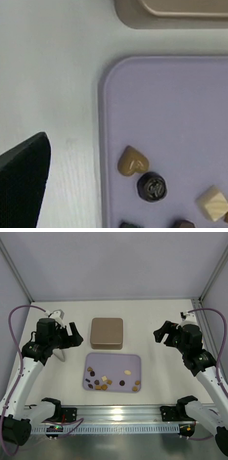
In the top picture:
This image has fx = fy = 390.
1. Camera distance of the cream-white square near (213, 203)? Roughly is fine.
Around 38 cm.
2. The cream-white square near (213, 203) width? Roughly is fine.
I'd say 3 cm.
